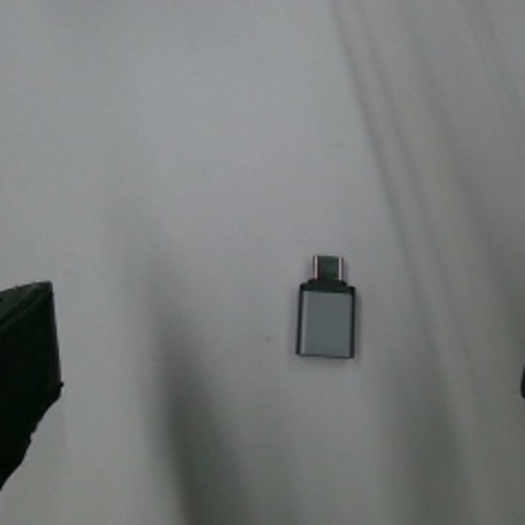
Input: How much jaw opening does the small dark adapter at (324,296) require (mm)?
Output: I'd estimate 13 millimeters.
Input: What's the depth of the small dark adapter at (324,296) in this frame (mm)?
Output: 123 millimeters or so.
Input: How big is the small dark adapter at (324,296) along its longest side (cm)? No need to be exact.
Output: I make the small dark adapter at (324,296) about 3 centimeters.
